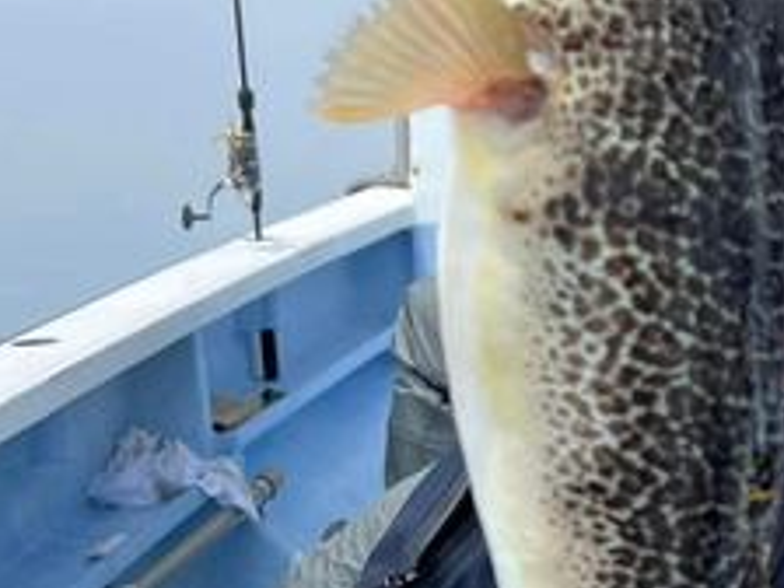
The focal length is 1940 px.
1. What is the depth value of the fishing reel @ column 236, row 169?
From the viewpoint of this photo, the fishing reel @ column 236, row 169 is 1.9 m away.
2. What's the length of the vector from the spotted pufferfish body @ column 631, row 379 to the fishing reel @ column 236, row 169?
The distance from the spotted pufferfish body @ column 631, row 379 to the fishing reel @ column 236, row 169 is 1.4 m.
